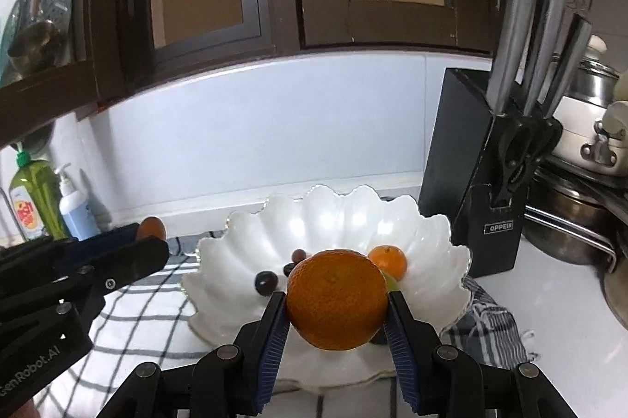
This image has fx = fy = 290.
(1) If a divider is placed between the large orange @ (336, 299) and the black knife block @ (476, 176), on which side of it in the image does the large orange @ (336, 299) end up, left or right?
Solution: Left.
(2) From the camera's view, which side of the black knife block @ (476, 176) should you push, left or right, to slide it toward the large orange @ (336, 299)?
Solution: Right.
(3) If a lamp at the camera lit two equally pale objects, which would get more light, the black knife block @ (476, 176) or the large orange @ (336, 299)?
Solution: The large orange.
